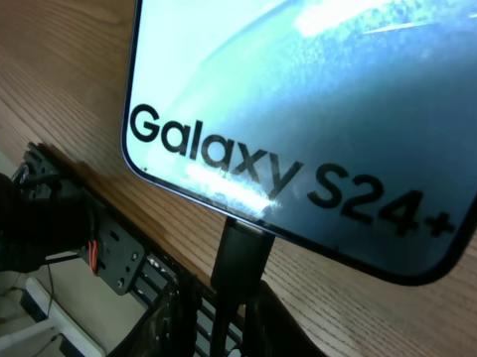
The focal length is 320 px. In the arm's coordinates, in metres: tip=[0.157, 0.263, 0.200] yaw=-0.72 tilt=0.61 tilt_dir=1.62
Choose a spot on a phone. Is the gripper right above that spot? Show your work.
Phone: at (330, 115)
Spot straight below the gripper: (223, 295)
Gap right in the image ≈ 0.033 m
Gap up in the image ≈ 0.046 m
Image right, in the arm's axes = (cos(yaw), sin(yaw)) = (cos(-0.72), sin(-0.72)) = (0.752, -0.659)
Image up, in the arm's axes = (-sin(yaw), cos(yaw)) = (0.659, 0.752)
Move = gap right × image right + gap up × image up = 0.033 × (0.752, -0.659) + 0.046 × (0.659, 0.752) = (0.055, 0.013) m
Target = tip + move = (0.157, 0.263) + (0.055, 0.013) = (0.212, 0.276) m
Distance to move = √(0.055² + 0.013²) = 0.057 m
Lined up (within 0.02 m)? 0.057 ≥ 0.02, so no
